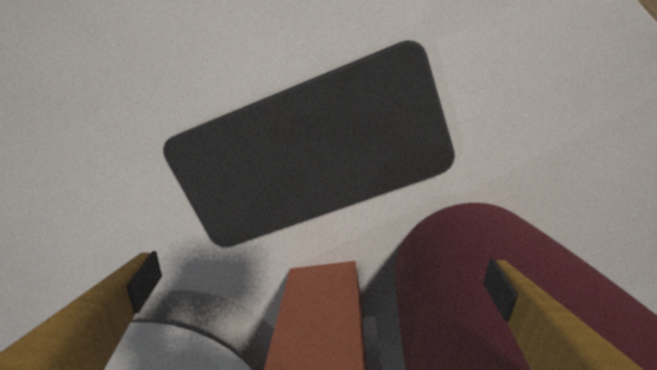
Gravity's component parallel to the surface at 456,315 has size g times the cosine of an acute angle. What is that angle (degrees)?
2°.

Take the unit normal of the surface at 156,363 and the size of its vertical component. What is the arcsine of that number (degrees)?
90°.

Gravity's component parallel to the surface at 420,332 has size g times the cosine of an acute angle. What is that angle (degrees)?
2°.

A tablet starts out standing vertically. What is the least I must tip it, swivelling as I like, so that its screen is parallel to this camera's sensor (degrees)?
70°.

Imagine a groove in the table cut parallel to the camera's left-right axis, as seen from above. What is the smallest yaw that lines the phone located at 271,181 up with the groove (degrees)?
22°.

